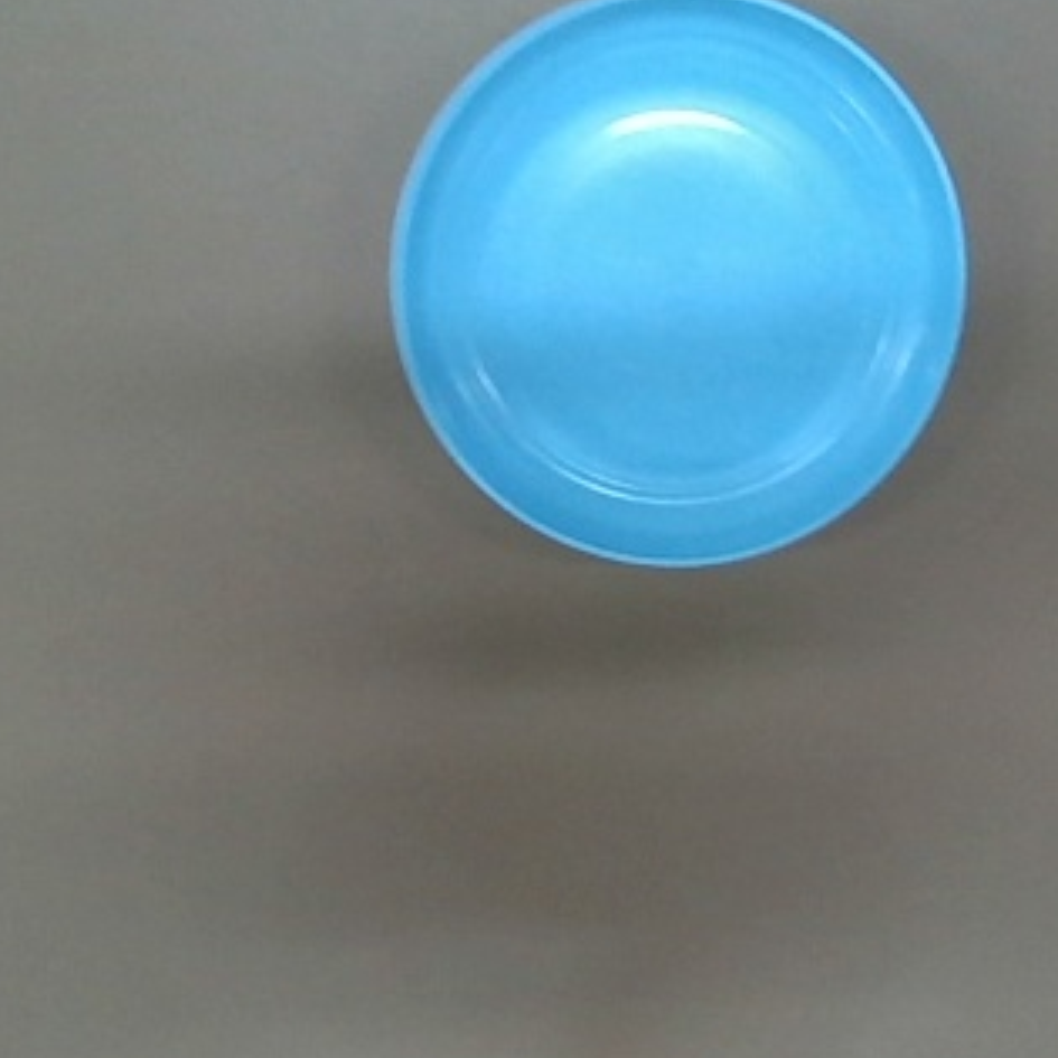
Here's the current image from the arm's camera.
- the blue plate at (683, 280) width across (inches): 8
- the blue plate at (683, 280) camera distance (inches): 18
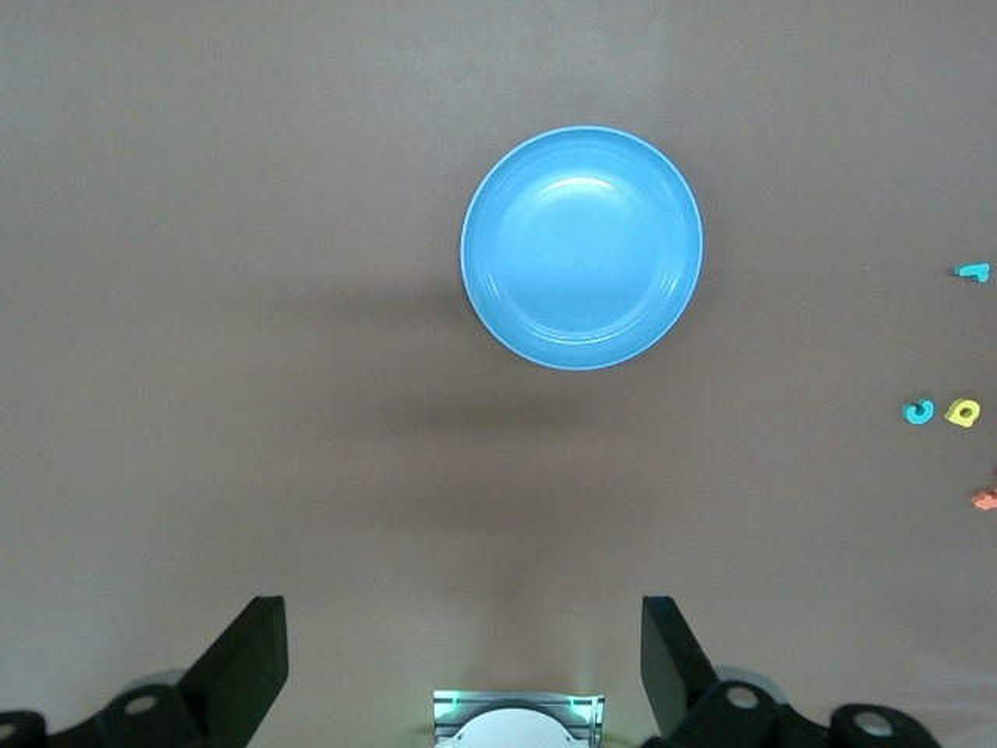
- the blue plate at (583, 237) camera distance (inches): 20
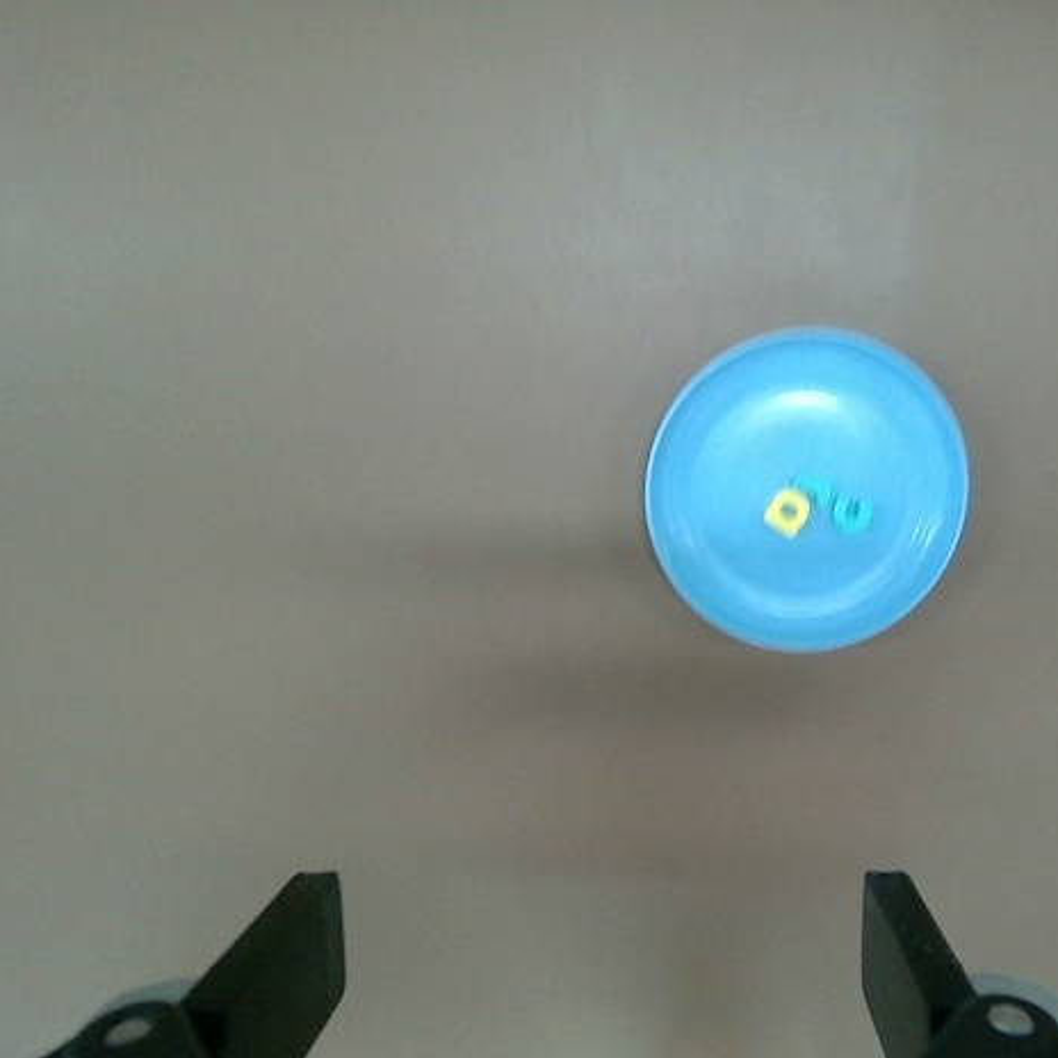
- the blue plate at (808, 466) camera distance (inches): 22
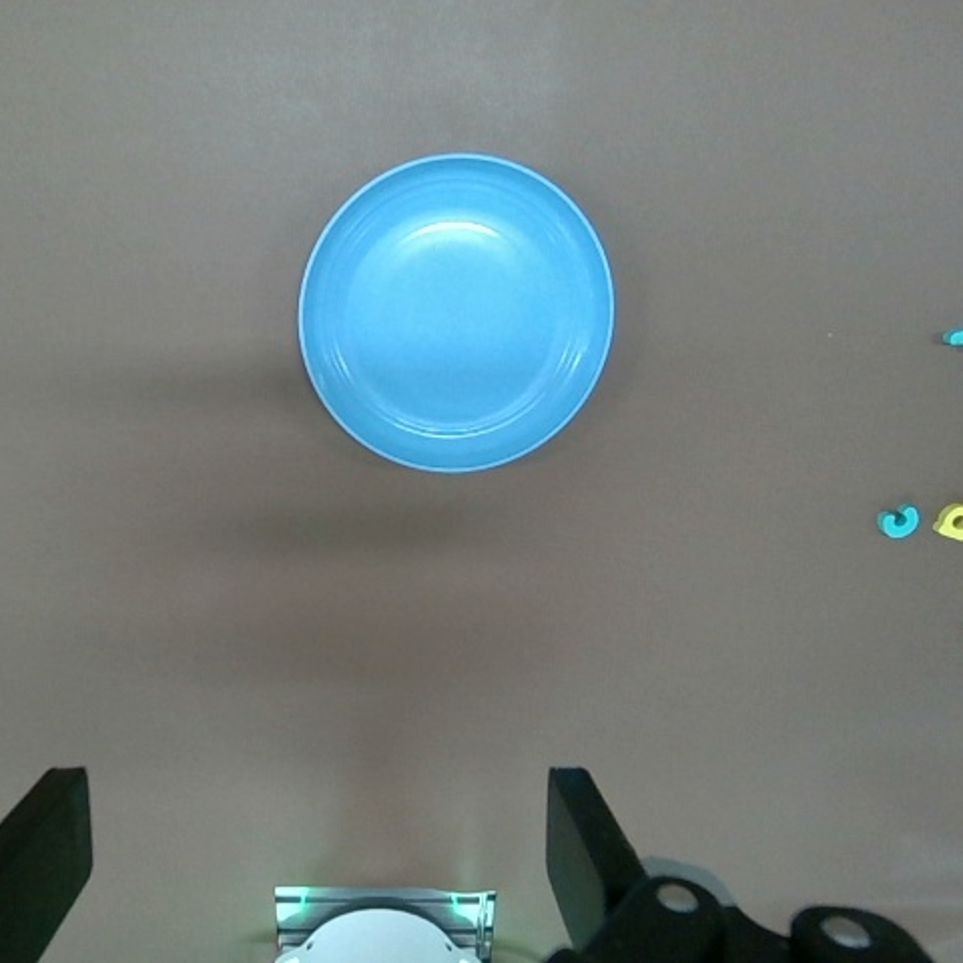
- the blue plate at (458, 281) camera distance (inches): 20
